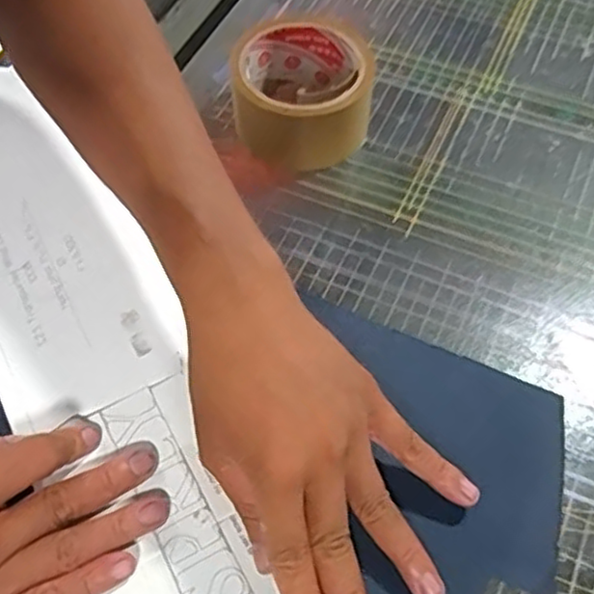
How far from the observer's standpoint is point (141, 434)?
35.7 cm

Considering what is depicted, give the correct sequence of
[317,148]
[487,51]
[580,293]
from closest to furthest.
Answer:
[580,293]
[317,148]
[487,51]

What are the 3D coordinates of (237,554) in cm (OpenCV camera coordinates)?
(-2.9, 12.5, 32.3)

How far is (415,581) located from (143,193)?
218 millimetres

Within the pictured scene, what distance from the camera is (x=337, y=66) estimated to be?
48.5cm

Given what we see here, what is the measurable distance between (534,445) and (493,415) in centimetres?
2.5

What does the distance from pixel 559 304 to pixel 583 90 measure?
0.195 metres

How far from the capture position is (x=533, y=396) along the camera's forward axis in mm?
372

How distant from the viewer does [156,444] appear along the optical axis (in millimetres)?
354

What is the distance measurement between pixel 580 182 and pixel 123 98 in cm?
29.7

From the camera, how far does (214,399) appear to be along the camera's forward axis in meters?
0.299

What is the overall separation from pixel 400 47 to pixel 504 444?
1.047 ft

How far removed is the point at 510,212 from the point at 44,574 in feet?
1.107

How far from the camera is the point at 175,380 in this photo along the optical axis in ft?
1.219

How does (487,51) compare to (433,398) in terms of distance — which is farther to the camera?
(487,51)

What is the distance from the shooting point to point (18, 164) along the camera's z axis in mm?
433

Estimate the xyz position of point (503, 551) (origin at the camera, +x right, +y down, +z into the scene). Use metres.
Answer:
(0.099, 0.122, 0.326)

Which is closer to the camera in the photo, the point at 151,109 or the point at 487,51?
the point at 151,109

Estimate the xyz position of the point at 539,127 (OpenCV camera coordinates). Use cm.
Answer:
(16.6, -11.6, 48.2)

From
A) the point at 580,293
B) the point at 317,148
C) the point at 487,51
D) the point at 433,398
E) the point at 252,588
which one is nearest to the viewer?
the point at 252,588

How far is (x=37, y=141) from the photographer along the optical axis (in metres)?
0.443

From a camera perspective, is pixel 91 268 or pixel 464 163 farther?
pixel 464 163

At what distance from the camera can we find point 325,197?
17.74 inches
